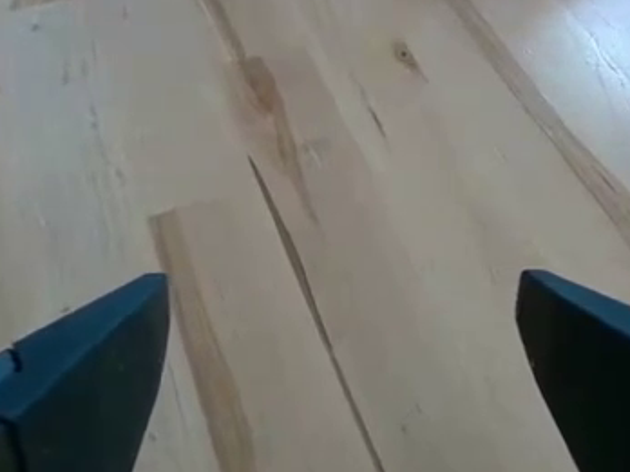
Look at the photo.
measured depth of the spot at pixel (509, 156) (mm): 240
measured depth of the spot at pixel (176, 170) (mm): 227
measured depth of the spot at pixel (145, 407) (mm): 95
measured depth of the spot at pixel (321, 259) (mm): 213
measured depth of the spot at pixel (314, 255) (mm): 214
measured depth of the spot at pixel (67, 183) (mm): 221
